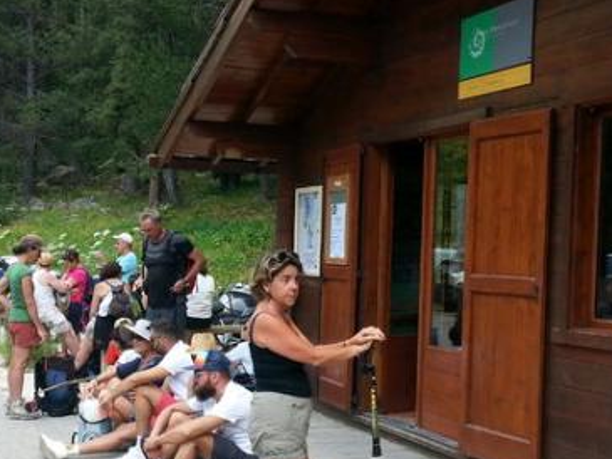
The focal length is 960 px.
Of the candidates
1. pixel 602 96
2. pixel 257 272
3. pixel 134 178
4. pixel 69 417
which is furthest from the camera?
pixel 134 178

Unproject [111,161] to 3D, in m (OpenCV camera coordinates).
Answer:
(-6.18, -2.14, 30.66)

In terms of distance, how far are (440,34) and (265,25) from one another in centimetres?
150

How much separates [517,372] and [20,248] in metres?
5.41

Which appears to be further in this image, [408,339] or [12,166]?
[12,166]

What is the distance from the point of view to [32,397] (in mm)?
10775

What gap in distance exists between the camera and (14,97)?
3396cm

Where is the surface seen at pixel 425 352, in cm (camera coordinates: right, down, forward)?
(96, 100, 778)

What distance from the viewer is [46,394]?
9788 millimetres

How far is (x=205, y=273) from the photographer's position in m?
10.8

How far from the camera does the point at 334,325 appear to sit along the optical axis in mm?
9186

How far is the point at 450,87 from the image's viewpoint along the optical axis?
24.8 feet

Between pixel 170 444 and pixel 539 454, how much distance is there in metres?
2.43

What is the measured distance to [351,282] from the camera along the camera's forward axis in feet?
29.1

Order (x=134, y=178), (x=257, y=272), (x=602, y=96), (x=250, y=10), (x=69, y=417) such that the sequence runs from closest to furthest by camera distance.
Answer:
(x=257, y=272)
(x=602, y=96)
(x=250, y=10)
(x=69, y=417)
(x=134, y=178)

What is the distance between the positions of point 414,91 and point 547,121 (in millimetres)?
1955

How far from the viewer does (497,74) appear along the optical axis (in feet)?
22.7

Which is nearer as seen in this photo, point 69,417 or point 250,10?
point 250,10

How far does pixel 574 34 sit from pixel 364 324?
3510mm

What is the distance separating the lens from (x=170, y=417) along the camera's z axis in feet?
22.3

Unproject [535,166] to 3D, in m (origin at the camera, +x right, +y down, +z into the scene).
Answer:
(1.49, -0.40, 6.39)

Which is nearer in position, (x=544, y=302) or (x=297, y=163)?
(x=544, y=302)

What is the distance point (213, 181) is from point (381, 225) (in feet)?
76.2
